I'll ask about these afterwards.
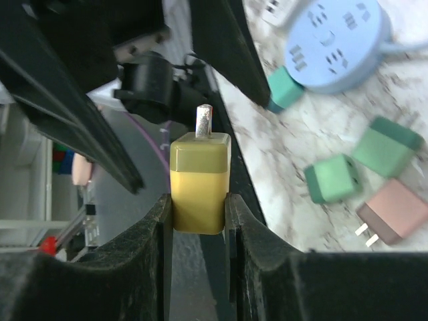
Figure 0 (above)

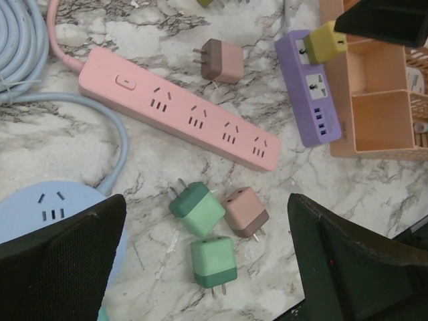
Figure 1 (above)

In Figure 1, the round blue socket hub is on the left.
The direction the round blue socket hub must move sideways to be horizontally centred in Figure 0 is left.
